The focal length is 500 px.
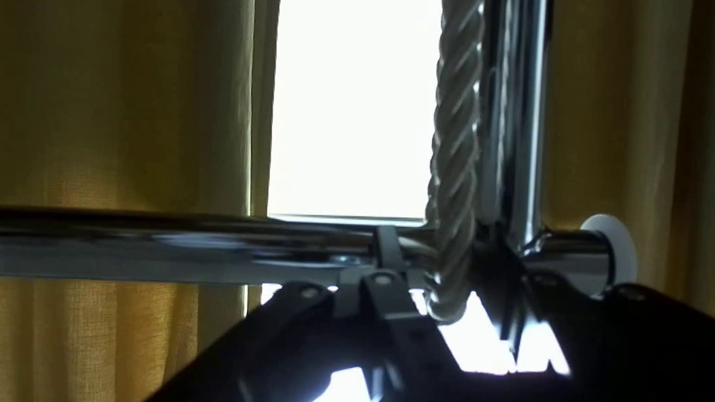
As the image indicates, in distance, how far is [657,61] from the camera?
820 mm

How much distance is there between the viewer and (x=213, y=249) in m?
0.177

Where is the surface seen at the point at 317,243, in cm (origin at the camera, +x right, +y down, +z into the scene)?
(-1.5, 1.5, 18.0)

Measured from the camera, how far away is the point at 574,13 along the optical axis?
867mm

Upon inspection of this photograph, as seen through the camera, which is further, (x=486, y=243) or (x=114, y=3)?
(x=114, y=3)

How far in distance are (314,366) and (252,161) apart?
67.0cm

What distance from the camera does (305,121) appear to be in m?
0.839

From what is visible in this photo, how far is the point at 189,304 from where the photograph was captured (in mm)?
776

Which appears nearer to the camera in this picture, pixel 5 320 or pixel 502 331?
pixel 502 331

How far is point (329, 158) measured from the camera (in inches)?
33.39

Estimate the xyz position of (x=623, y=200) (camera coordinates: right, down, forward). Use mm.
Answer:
(439, -1, 839)

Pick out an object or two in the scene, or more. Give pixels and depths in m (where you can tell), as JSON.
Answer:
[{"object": "rope", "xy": [458, 113]}, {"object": "chrome upright pole", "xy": [522, 92], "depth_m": 0.178}, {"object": "top rail", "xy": [109, 245], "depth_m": 0.173}]

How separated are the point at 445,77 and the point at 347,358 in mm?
84

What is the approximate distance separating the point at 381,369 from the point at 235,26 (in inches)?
28.07

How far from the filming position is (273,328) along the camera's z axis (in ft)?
0.343

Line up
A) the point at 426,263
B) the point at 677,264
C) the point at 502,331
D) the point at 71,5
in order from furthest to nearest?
the point at 677,264 → the point at 71,5 → the point at 426,263 → the point at 502,331

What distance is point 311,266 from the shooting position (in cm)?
17.9

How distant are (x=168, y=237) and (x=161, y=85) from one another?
67.6cm
